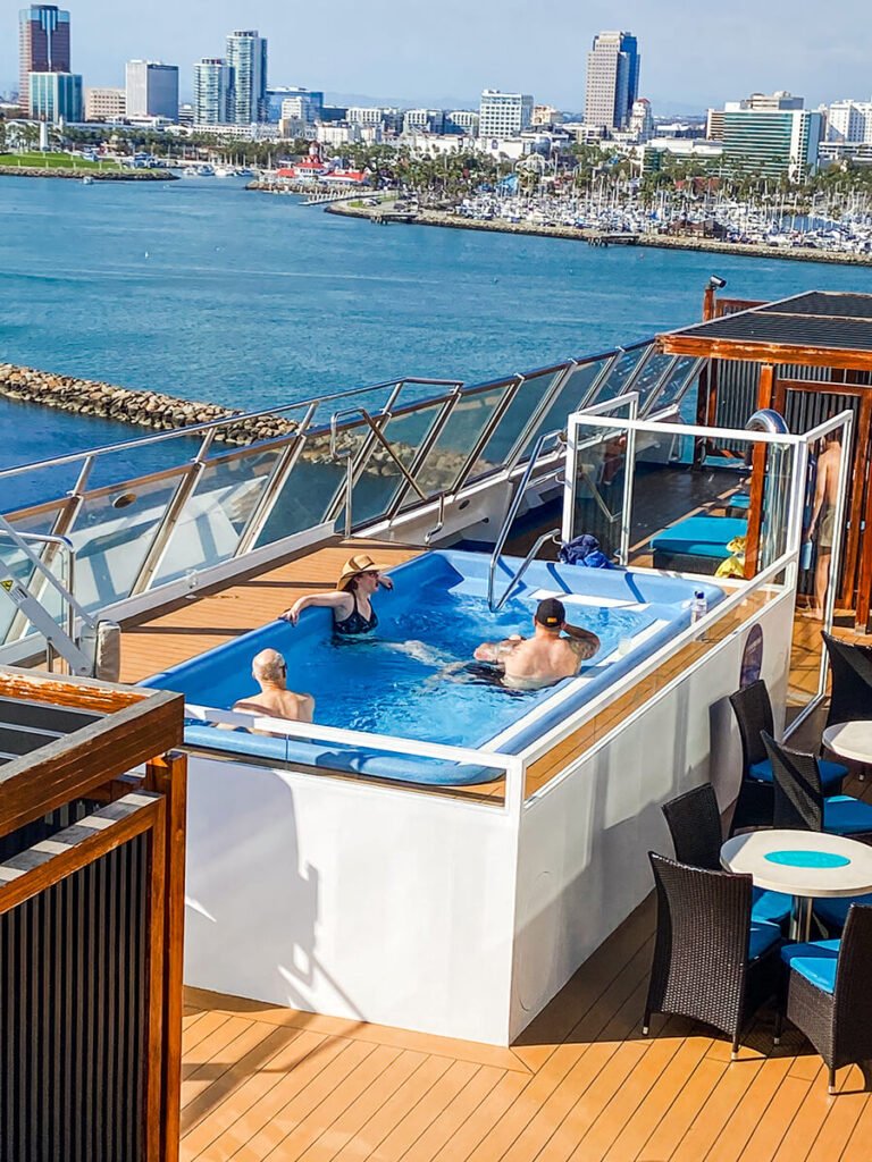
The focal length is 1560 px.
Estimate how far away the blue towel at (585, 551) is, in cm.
1012.5
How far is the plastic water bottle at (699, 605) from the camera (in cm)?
797.7
